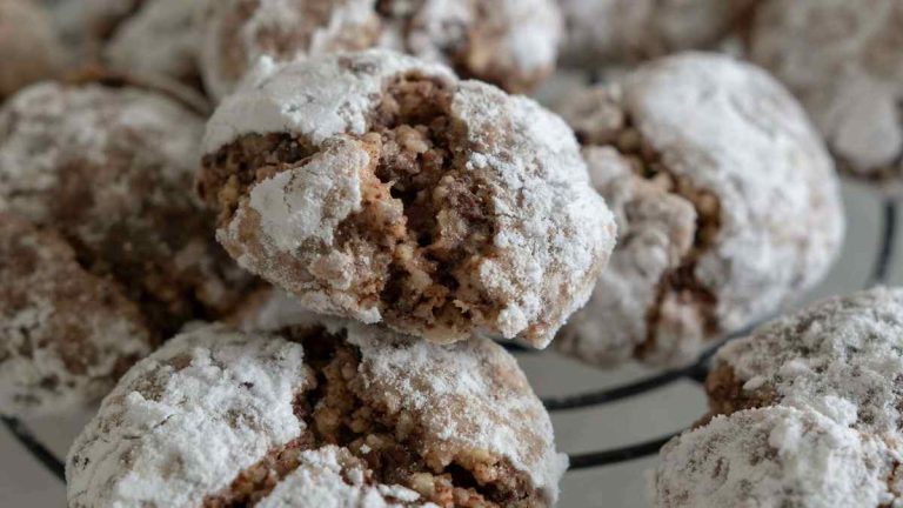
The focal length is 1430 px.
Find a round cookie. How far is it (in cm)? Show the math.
Position in the image: (407, 199)
Edges: (206, 135), (604, 259)
Apparent size = √((604 - 206)² + (259 - 135)²) = 417 px
Real size ≈ 4.4 cm
Distance = focal length × real size / apparent size = 1430 × 4.4 / 417 = 15.1 cm
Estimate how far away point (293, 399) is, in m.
0.150
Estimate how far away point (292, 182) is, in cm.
14.8
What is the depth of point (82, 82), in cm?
18.5
